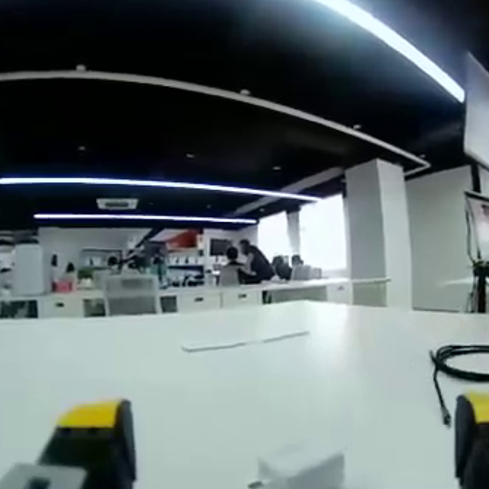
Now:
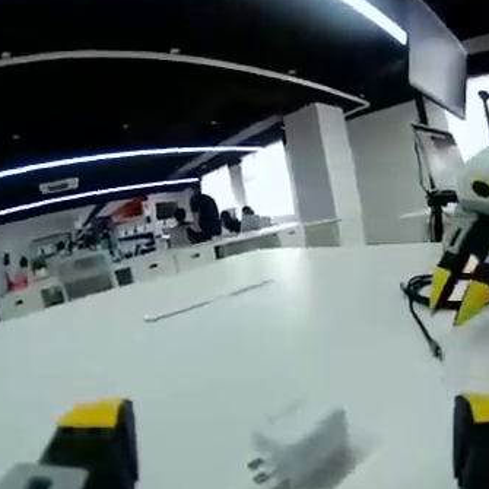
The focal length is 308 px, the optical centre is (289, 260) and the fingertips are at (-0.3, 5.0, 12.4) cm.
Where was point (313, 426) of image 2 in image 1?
[311, 464]
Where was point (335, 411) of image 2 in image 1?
[335, 455]
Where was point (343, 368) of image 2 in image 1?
[356, 422]
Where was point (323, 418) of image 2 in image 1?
[322, 458]
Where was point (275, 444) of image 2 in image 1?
[275, 473]
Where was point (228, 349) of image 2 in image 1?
[254, 389]
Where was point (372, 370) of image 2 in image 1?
[383, 427]
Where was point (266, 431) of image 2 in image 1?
[269, 460]
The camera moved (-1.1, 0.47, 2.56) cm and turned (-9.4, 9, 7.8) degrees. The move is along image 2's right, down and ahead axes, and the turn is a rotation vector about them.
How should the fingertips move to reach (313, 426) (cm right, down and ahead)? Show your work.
Same point in image 1: (311, 464)
Lens distortion: too large to triangulate
Depth ~ 14.6 cm
Right of the camera ~ 1.2 cm
Down from the camera ~ 8.8 cm
Offset = (right, down, depth) - fingertips = (1.2, 8.8, 14.6) - (-0.3, 5.0, 12.4) = (1.5, 3.8, 2.2) cm
Between the fingers? no
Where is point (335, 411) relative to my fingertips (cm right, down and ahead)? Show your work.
Same point in image 1: (335, 455)
Lens distortion: too large to triangulate
Depth ~ 15.7 cm
Right of the camera ~ 2.6 cm
Down from the camera ~ 8.5 cm
Offset = (right, down, depth) - fingertips = (2.6, 8.5, 15.7) - (-0.3, 5.0, 12.4) = (2.9, 3.5, 3.3) cm
Between the fingers? no
